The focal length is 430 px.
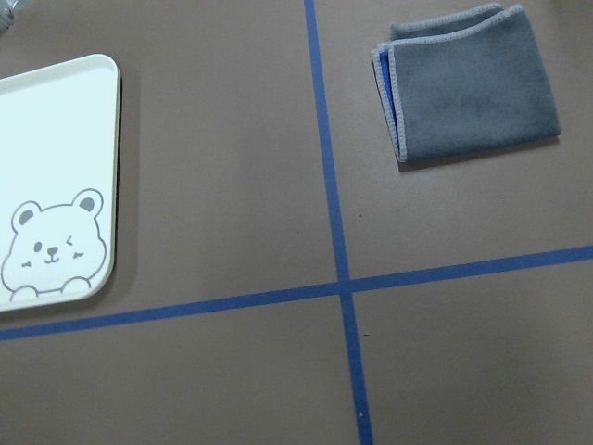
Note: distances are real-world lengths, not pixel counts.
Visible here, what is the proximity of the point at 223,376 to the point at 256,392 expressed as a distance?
29 millimetres

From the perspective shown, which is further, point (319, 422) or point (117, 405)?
point (117, 405)

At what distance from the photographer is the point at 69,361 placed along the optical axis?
1.226 feet

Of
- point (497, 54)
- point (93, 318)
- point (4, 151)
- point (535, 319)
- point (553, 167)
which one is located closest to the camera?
point (535, 319)

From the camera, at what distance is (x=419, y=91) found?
363 millimetres

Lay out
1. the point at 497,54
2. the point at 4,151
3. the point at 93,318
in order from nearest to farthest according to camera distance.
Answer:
the point at 497,54 < the point at 93,318 < the point at 4,151

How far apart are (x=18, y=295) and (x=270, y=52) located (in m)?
0.335

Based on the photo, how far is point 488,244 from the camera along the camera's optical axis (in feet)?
1.069

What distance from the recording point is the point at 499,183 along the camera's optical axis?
33.8 centimetres

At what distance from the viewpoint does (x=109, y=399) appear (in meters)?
0.355

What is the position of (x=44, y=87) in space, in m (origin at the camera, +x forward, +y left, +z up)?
(0.481, 0.284, 0.150)

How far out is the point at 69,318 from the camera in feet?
1.266

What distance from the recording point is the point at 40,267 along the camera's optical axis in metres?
0.407

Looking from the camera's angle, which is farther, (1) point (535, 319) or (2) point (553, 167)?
(2) point (553, 167)

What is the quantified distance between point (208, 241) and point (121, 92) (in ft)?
0.667

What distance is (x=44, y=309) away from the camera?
1.296 ft

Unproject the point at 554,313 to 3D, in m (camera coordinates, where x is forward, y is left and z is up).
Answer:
(0.302, -0.181, -0.065)

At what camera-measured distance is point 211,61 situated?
17.32 inches

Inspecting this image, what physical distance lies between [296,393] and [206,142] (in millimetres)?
240

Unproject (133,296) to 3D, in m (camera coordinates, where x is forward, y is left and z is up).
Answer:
(0.379, 0.145, -0.066)

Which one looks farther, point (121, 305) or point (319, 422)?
point (121, 305)

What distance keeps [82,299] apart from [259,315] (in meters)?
0.170

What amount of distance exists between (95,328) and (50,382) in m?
0.059
